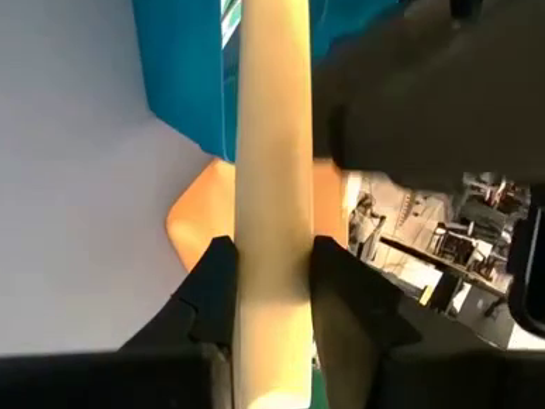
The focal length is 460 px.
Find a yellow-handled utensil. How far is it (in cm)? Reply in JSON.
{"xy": [273, 133], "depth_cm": 9.4}
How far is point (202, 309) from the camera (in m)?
0.071
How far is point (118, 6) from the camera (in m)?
0.251
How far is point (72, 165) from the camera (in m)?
0.264
